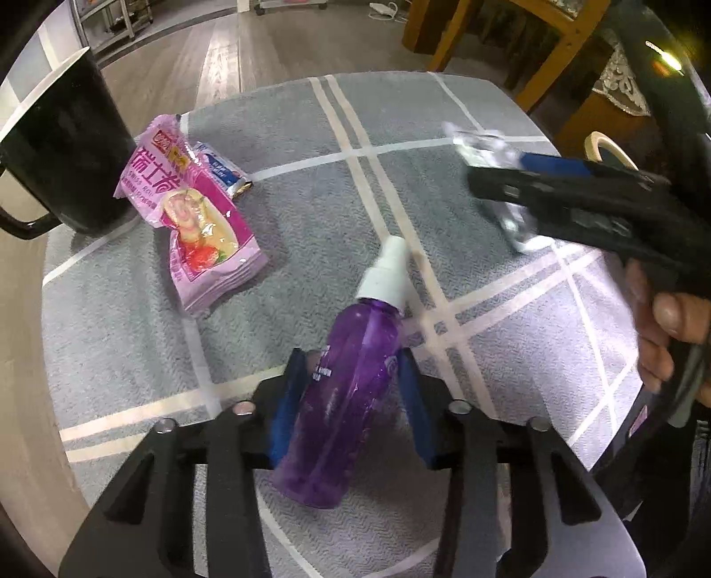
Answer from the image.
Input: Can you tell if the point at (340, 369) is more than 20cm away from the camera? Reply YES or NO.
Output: NO
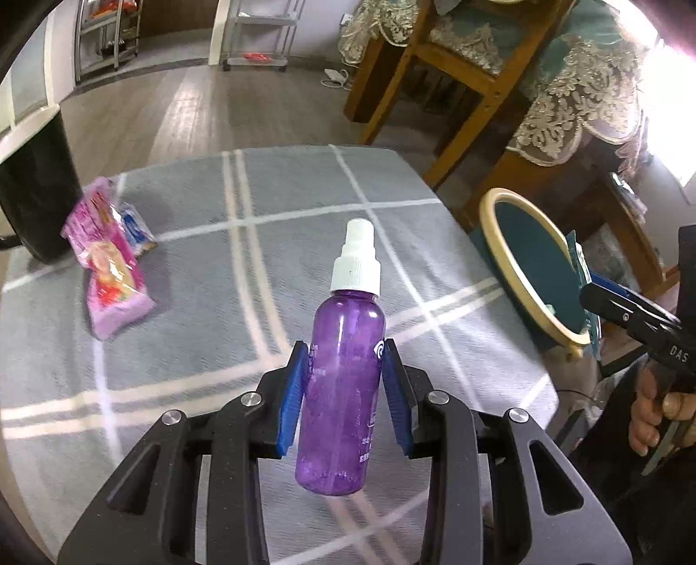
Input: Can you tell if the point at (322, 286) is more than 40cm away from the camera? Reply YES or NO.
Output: NO
